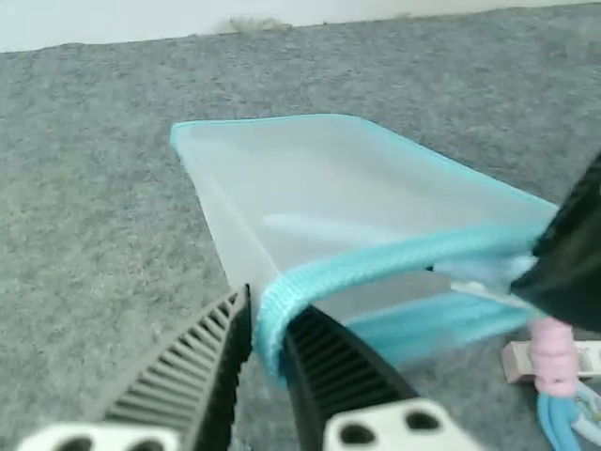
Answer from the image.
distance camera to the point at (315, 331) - 11 cm
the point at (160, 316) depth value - 21 cm
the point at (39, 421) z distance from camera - 18 cm
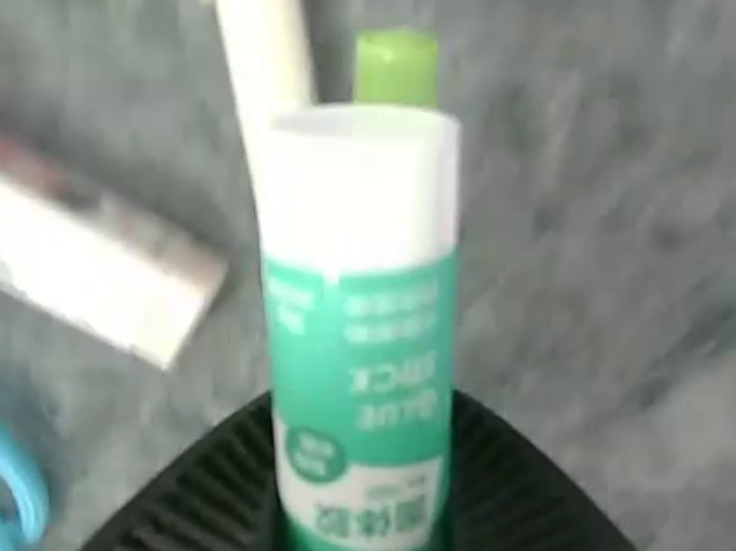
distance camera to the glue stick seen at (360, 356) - 9 cm
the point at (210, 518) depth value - 10 cm
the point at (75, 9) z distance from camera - 13 cm
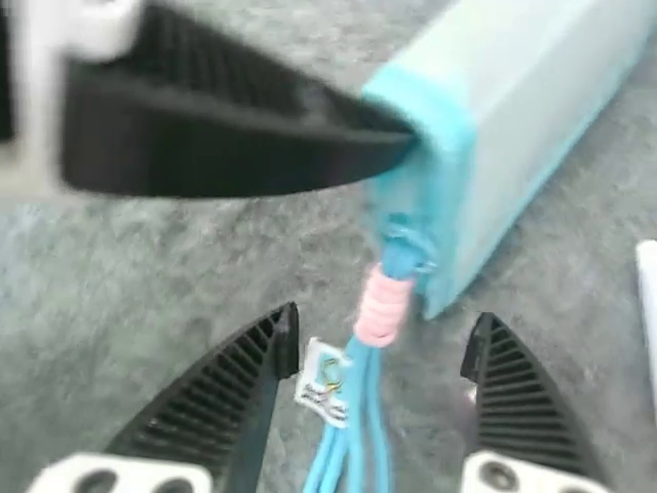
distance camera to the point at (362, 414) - 19 cm
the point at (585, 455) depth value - 8 cm
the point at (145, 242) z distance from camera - 21 cm
